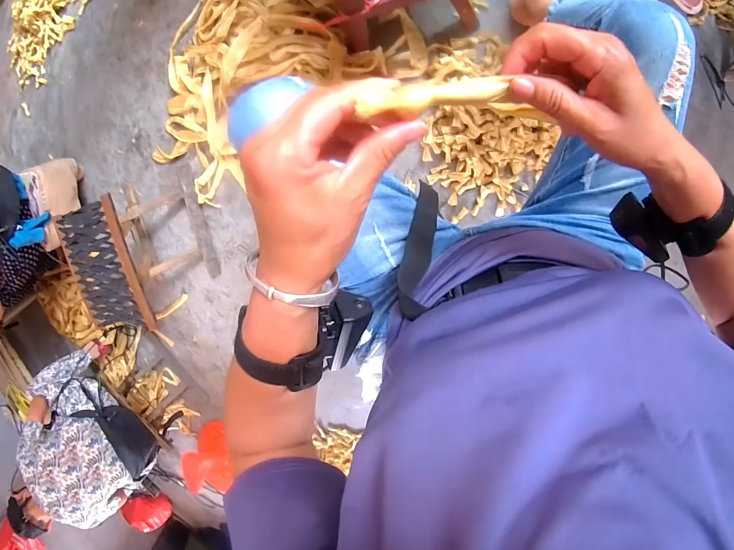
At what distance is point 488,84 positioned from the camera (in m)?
0.186

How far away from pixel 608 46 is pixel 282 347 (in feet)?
0.875

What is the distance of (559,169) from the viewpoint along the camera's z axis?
388 millimetres

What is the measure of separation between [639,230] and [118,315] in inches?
40.20

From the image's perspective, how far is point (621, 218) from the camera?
9.79 inches

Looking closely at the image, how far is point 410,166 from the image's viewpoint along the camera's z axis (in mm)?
782

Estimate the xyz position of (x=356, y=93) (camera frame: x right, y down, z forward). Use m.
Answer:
(-0.006, -0.087, 0.167)

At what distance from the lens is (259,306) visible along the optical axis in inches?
8.80

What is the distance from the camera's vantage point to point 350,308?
0.957 ft

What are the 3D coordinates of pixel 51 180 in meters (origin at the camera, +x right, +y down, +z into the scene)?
(-0.957, -0.269, 0.811)

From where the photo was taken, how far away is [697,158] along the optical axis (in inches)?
6.53

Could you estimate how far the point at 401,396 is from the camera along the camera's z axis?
209 millimetres

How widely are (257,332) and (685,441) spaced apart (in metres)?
0.258

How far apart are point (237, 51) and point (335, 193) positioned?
687mm

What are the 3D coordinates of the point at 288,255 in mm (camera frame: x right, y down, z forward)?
(-41, -10, 193)

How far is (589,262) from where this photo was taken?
324mm
